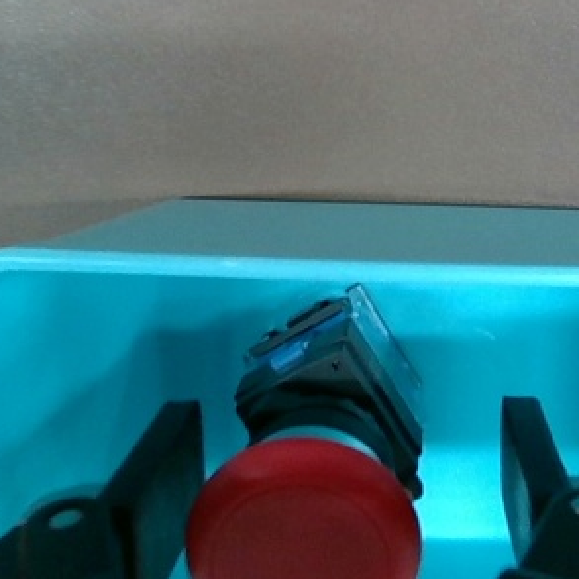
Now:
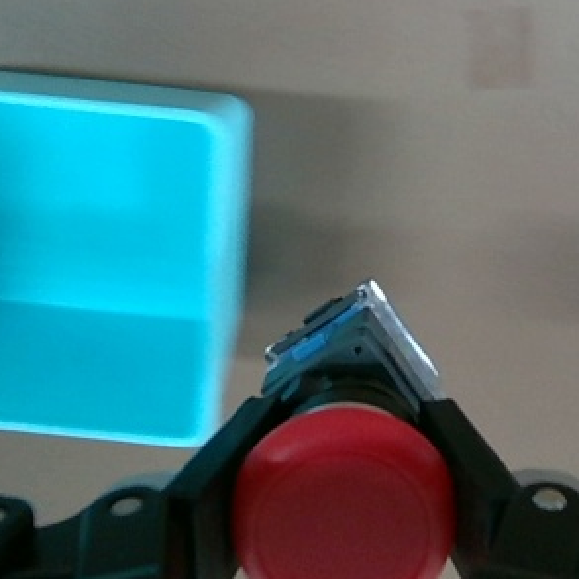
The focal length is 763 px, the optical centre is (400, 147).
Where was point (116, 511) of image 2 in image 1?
on the gripper
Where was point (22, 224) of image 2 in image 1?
hidden
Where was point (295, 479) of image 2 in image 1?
moved
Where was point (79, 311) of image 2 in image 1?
hidden
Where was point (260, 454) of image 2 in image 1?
on the gripper
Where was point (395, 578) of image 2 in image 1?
moved
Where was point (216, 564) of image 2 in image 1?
on the gripper
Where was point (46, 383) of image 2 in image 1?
out of view
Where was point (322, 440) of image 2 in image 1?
moved
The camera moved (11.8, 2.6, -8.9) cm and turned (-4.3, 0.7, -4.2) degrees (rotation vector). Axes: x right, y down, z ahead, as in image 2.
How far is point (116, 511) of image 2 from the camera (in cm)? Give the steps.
Match in image 1: it moves with the camera, so can't triangulate
Depth by eye ≈ 11.2 cm
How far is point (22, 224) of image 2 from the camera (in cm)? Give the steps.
Match in image 1: hidden, so can't triangulate
Depth by eye ≈ 29.5 cm
